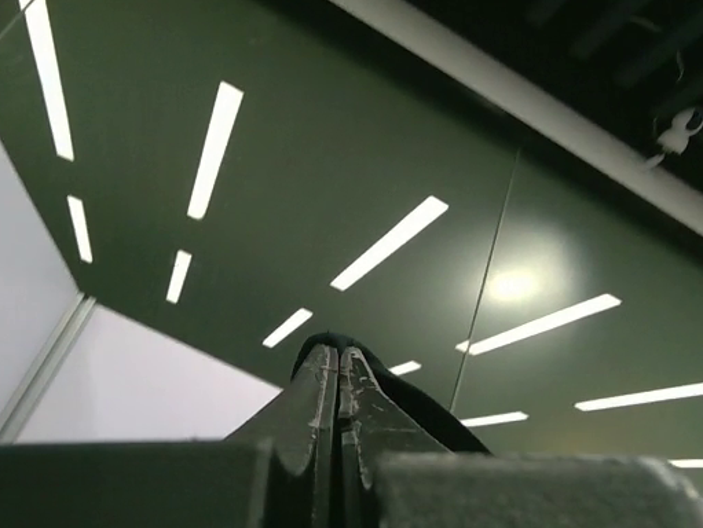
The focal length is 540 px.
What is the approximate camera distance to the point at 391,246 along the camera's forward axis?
3.920ft

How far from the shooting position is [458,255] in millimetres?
1239

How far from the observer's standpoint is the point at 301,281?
3.696 ft

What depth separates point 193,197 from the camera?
1.085 meters

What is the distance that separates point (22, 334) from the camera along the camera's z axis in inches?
26.86

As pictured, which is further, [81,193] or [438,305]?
[438,305]

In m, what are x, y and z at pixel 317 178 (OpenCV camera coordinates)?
(-0.074, -0.184, 1.169)

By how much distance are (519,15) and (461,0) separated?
0.165 meters

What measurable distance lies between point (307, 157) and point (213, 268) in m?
0.314

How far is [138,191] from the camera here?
1055 millimetres

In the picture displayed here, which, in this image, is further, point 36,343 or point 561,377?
point 561,377

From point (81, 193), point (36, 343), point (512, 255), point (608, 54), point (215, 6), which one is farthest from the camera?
point (608, 54)

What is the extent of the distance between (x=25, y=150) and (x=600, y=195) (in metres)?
1.316

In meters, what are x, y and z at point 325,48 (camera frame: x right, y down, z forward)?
(-0.059, -0.482, 1.227)

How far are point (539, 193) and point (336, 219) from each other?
53.2 centimetres

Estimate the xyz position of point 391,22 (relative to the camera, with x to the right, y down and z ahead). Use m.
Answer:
(0.093, -0.560, 1.274)

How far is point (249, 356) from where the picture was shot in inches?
42.64

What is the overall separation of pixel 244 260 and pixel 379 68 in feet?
1.807

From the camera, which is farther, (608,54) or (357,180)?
(608,54)

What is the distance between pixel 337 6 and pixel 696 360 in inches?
49.86

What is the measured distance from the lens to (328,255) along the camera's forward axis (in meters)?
1.150

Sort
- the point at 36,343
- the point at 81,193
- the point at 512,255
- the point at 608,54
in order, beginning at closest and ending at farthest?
the point at 36,343
the point at 81,193
the point at 512,255
the point at 608,54

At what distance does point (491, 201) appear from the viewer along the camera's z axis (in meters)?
1.288
